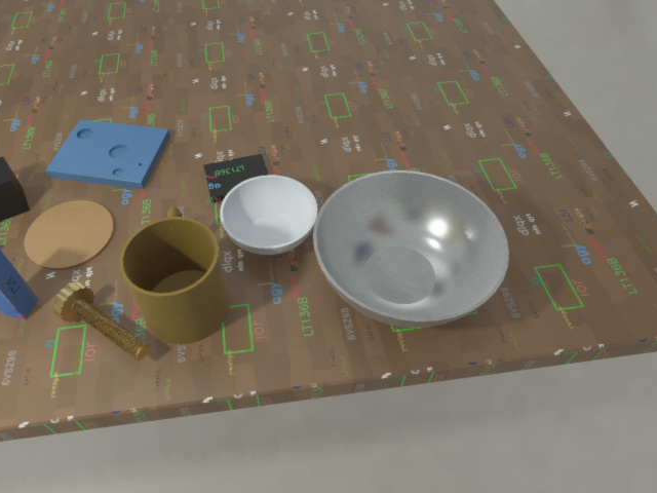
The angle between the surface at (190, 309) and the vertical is 0 degrees.
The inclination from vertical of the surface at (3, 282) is 0 degrees.
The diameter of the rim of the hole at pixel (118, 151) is 2.4 centimetres.
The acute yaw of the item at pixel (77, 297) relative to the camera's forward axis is 60 degrees.
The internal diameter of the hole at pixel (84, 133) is 2.1 centimetres.
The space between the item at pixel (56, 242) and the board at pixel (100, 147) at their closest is 3.1 centimetres.
